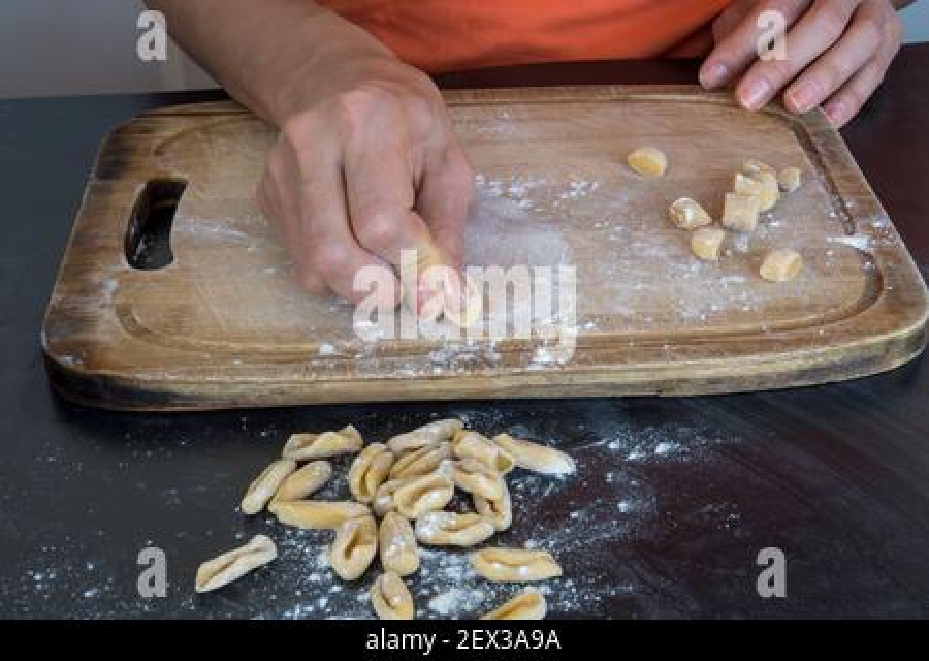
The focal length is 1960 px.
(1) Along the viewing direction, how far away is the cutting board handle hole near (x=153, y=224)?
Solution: 102.9 cm
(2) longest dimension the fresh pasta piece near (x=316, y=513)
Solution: 4.2 cm
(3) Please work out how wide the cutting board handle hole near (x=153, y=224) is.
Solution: 2.1 cm
